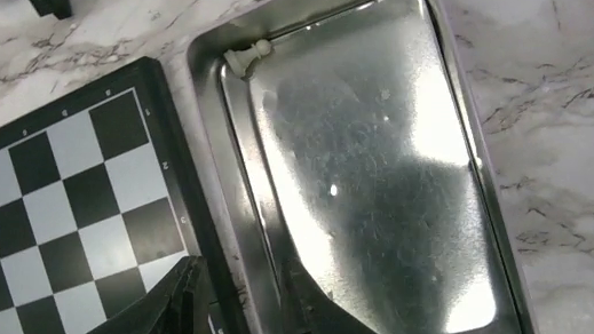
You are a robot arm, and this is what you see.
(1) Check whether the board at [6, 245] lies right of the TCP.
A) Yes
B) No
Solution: B
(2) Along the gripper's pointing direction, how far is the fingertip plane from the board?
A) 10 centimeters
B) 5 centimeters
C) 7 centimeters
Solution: A
